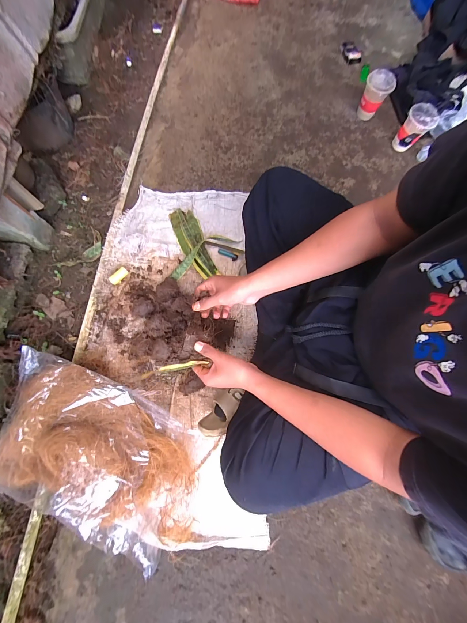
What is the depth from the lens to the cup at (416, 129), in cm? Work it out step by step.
Edge pixels: (429, 103), (400, 152)
Actual size parallel to the image plane ≈ 18.6 cm
Size in pixels = √((429 − 400)² + (152 − 103)²) = 57 px
Focal length ≈ 260 px
Distance from the camera = focal length × actual size / size in pixels = 260 × 18.6 / 57 = 84.8 cm
